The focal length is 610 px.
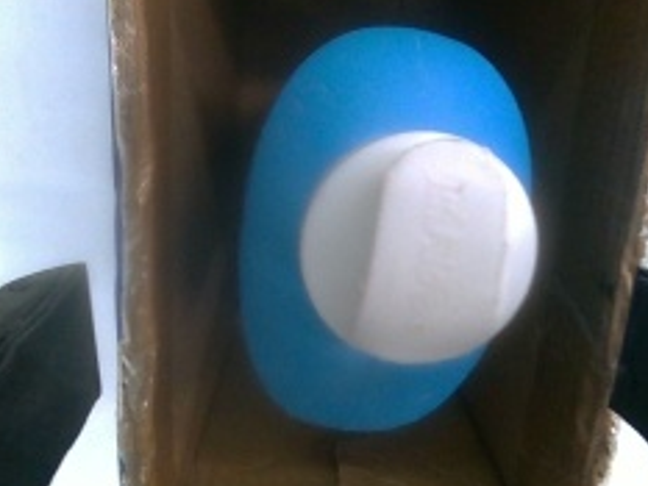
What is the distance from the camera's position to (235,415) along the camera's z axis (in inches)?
7.61

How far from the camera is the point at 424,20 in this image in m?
0.259

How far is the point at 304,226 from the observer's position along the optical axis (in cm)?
8.3

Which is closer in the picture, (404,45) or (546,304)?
(404,45)

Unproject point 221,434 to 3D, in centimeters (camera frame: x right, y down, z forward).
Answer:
(-3.2, 5.9, 18.3)

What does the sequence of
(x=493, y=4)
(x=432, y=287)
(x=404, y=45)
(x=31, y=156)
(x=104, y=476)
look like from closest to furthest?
(x=432, y=287), (x=404, y=45), (x=493, y=4), (x=31, y=156), (x=104, y=476)

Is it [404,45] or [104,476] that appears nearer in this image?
[404,45]

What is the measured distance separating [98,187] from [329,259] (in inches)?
8.81

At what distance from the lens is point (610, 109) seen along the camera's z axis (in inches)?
4.83

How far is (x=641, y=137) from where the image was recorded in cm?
11.2

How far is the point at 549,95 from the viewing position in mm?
149

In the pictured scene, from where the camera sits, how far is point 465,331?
0.268ft

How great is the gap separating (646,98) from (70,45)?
0.236 m

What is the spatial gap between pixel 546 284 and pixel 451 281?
7.3cm

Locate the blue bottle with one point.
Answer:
(371, 126)

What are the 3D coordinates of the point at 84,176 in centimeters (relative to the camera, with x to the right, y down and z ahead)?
(-11.1, -3.1, 27.4)

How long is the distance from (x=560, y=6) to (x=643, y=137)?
0.050 m

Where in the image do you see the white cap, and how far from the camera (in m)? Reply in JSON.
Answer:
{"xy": [418, 251], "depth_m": 0.076}

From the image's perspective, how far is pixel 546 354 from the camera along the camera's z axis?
5.51 inches
